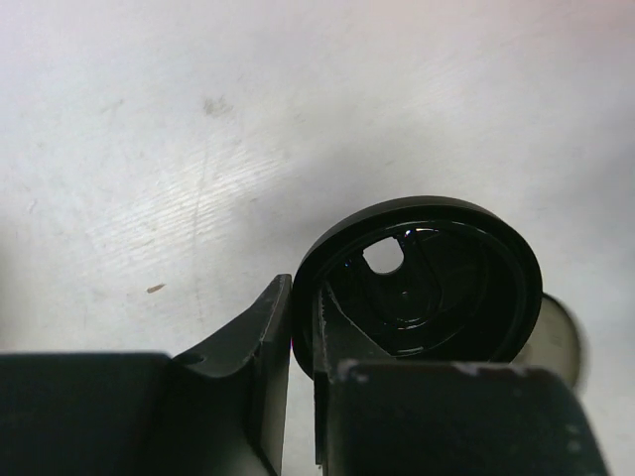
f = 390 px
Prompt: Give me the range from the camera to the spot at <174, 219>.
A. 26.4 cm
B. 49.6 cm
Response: A

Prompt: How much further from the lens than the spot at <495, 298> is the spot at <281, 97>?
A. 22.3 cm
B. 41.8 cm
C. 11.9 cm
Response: C

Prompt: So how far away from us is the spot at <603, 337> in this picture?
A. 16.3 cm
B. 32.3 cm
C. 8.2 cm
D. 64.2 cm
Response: B

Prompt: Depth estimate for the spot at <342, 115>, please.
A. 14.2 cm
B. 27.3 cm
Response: B

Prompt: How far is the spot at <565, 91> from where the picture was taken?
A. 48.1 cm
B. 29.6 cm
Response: B

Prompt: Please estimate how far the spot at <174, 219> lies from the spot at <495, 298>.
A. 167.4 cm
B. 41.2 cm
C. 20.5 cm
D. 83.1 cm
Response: C

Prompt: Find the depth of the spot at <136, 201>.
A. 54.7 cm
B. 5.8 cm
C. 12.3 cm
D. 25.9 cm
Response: D

